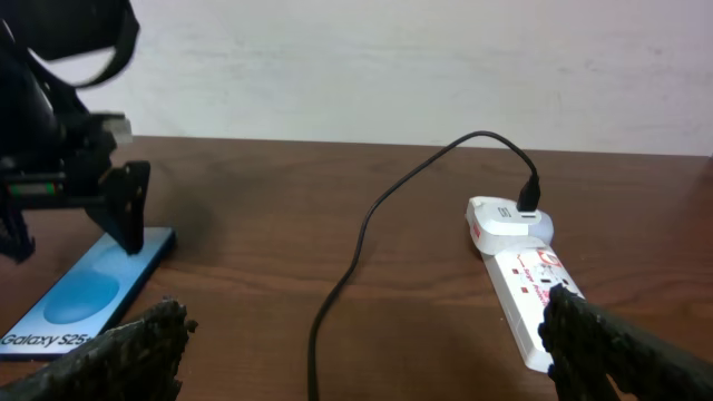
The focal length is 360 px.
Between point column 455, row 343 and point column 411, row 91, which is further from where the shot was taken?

Point column 411, row 91.

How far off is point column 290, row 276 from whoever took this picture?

~34.0 cm.

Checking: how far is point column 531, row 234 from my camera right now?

~32.1 cm.

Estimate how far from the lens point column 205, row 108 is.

~60.1 cm.

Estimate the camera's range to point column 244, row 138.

~62.2 cm.

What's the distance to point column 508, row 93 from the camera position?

~55.5 cm.

